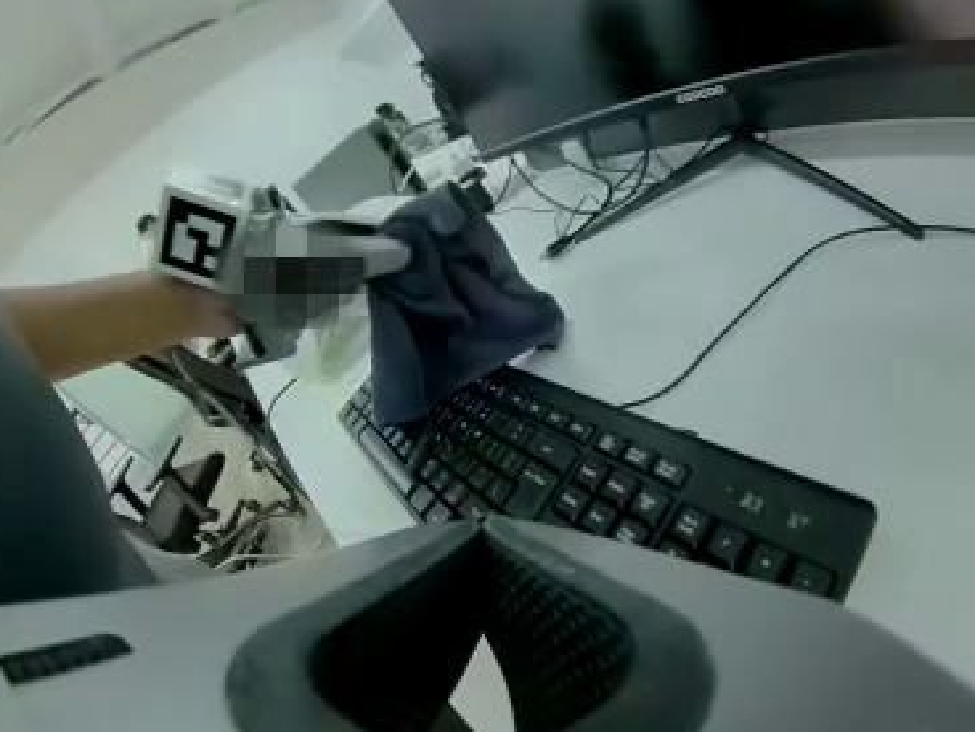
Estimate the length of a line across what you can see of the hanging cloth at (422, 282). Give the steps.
Actual span: about 14.9 cm
Endpoints: (388, 218), (475, 379)
Span in the image = sqrt((475 - 388)^2 + (379 - 218)^2) = 183 px
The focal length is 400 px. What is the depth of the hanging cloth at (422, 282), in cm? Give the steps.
Depth = focal length * actual span / span in the image = 400 * 14.9 / 183 = 32.6 cm
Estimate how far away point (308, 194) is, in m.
1.35
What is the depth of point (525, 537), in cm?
9.4
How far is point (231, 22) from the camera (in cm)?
325.4
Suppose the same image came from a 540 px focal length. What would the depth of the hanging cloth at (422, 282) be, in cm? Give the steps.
Depth = focal length * actual span / span in the image = 540 * 14.9 / 183 = 44.0 cm
